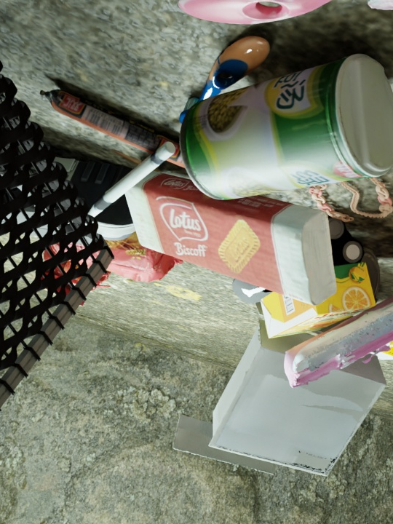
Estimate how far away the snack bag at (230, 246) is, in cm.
57.5
